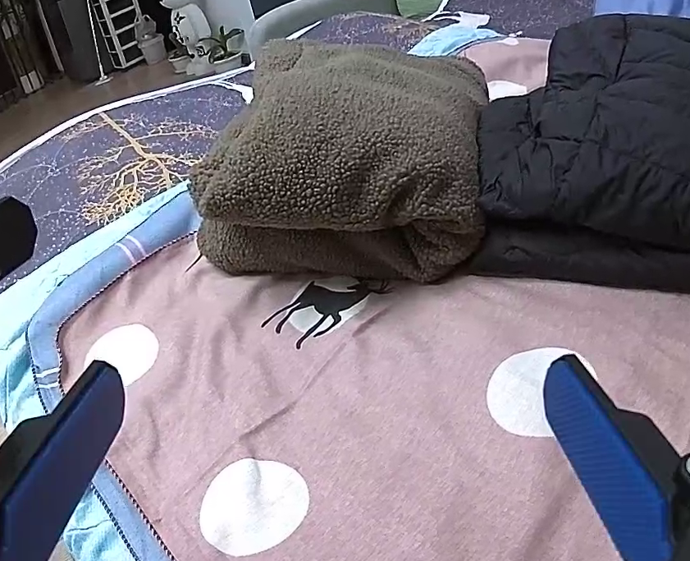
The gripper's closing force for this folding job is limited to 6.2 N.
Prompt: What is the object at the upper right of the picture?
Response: It is a folded black puffer garment, apparently a jacket.

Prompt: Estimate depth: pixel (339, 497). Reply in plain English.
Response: Estimated at 24 centimetres.

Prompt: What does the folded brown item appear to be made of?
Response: It appears to be made of a fleecy, sherpa-like fabric.

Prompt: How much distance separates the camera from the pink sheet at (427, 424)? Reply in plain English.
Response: It's about 26 centimetres away.

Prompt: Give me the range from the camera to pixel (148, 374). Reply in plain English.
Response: 35 centimetres, roughly.

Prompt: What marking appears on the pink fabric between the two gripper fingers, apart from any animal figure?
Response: The pink fabric is marked with large white round spots.

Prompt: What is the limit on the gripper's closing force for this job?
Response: 6.2 N

